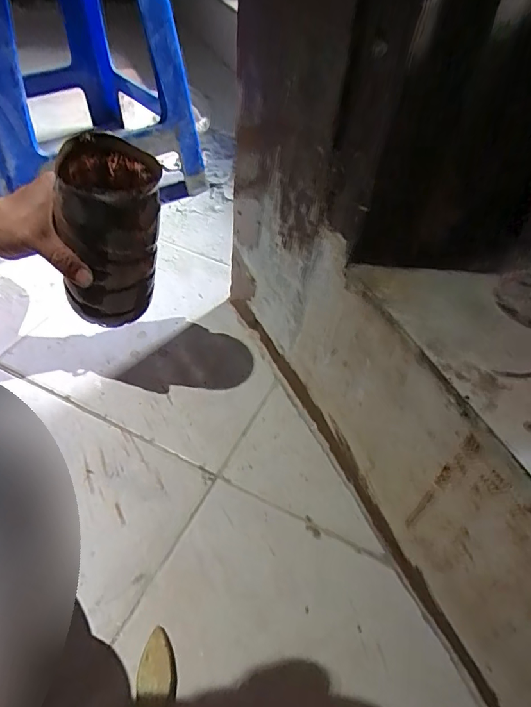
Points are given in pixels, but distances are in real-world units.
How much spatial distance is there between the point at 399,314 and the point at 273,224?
185 mm

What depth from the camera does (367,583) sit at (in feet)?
1.324

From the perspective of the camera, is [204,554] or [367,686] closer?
[367,686]

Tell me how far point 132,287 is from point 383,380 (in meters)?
0.245

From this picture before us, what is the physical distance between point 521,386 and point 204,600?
295 millimetres

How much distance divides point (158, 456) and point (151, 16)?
0.633m

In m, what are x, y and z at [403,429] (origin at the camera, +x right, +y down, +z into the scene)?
(0.106, 0.059, 0.356)

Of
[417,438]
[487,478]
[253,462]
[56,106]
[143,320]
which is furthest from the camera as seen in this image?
[56,106]

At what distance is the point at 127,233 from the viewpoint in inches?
15.39

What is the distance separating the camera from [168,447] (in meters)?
0.481

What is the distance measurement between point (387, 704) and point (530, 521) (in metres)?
0.195

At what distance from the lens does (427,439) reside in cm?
33.2

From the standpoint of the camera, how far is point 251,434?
498 millimetres

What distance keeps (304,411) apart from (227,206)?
0.456 metres

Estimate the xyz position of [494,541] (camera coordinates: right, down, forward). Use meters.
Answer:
(0.148, 0.122, 0.300)

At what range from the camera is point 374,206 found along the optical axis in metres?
0.343

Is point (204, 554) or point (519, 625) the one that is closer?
point (519, 625)

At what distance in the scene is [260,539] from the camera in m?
0.423

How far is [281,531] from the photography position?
16.96 inches

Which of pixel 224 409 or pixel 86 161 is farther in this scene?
pixel 224 409

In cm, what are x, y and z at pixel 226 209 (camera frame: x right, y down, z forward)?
(-6.9, -25.3, 81.3)

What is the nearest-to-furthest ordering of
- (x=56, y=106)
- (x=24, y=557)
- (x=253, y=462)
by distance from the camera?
(x=24, y=557) → (x=253, y=462) → (x=56, y=106)

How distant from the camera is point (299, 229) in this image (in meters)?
0.431
